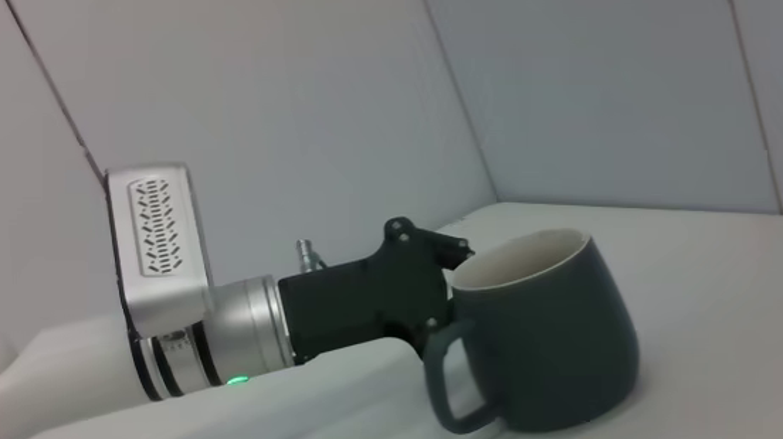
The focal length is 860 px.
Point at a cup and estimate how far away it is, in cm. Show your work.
Position in the image: (543, 326)
Edges: (426, 371), (623, 305)
Apparent size = √((623 − 426)² + (371 − 305)²) = 208 px
Real size ≈ 10.9 cm
Distance from the camera = focal length × real size ÷ apparent size = 860 × 10.9 ÷ 208 = 45.1 cm
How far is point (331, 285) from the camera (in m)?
0.473
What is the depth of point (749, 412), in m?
0.407
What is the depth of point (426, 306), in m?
0.474
